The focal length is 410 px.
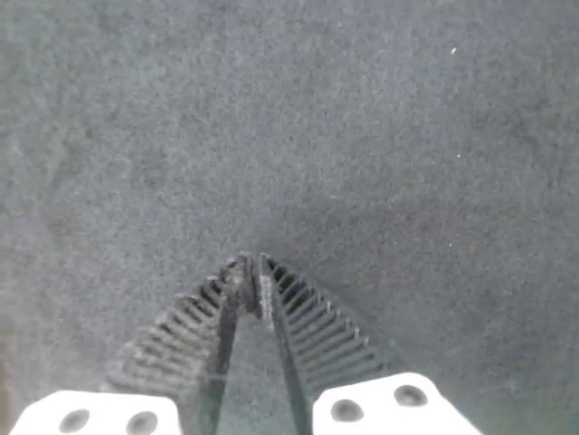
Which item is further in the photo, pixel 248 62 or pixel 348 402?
pixel 248 62

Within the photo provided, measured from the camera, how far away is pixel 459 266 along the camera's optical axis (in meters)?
0.133

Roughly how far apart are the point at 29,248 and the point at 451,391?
14.4cm

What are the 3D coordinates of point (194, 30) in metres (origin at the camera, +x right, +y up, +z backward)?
(-0.026, 0.053, -0.121)

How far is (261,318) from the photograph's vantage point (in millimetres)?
128

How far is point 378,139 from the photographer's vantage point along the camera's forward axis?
0.126m

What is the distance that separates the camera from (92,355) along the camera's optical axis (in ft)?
0.435

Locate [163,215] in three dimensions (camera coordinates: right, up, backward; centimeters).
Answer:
(-3.8, -0.2, -12.8)

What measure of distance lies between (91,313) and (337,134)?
3.76 inches

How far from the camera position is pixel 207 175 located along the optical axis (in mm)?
126

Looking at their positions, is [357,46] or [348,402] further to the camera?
[357,46]

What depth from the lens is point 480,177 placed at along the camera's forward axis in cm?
12.9

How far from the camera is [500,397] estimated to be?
0.139 metres

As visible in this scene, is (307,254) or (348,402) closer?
(348,402)

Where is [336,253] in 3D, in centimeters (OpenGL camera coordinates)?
(1.6, -1.4, -13.1)

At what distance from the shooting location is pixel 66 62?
0.121 m

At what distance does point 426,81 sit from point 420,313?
0.240 ft

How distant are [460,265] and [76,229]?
0.399 feet

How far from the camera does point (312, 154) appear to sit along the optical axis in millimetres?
126

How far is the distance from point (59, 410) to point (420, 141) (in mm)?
113
